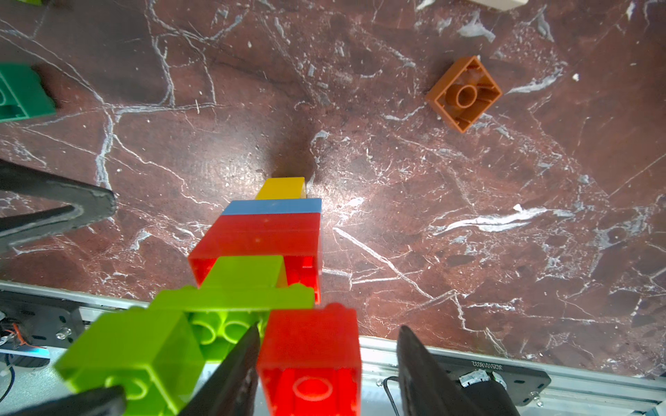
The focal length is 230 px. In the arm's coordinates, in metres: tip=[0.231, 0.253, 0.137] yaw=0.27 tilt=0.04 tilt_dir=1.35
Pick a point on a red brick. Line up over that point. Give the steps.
Red brick: pixel (309, 356)
Where the gripper would land: (329, 337)
Offset right in the picture: about -0.006 m
Offset up in the picture: about 0.014 m (measured parallel to the ground, though from here the point appears below the landing spot)
Picture right, in the arm's axes = (cos(yaw), sin(yaw)) = (cos(0.27), sin(0.27)) = (0.964, 0.267)
Picture up, in the arm's axes = (-sin(yaw), cos(yaw)) = (-0.267, 0.964)
Move = offset right * picture right + offset up * picture up = -0.006 * (0.964, 0.267) + 0.014 * (-0.267, 0.964) = (-0.010, 0.012) m
Goal = tip + move = (0.231, 0.253) + (-0.010, 0.012) = (0.221, 0.265) m
Distance to move = sqrt((-0.010)^2 + 0.012^2) = 0.016 m
Lined up to begin with (within 0.02 m)? 0.016 < 0.02, so yes
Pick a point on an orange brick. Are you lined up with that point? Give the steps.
Orange brick: pixel (464, 93)
Where the gripper would land: (329, 337)
Offset right in the picture: about 0.093 m
Offset up in the picture: about 0.084 m
Picture right, in the arm's axes = (cos(yaw), sin(yaw)) = (cos(0.27), sin(0.27)) = (0.964, 0.267)
Picture up, in the arm's axes = (-sin(yaw), cos(yaw)) = (-0.267, 0.964)
Move = offset right * picture right + offset up * picture up = 0.093 * (0.964, 0.267) + 0.084 * (-0.267, 0.964) = (0.067, 0.106) m
Goal = tip + move = (0.231, 0.253) + (0.067, 0.106) = (0.298, 0.359) m
Distance to move = sqrt(0.067^2 + 0.106^2) = 0.125 m
Lined up (within 0.02 m)? 0.125 >= 0.02, so no
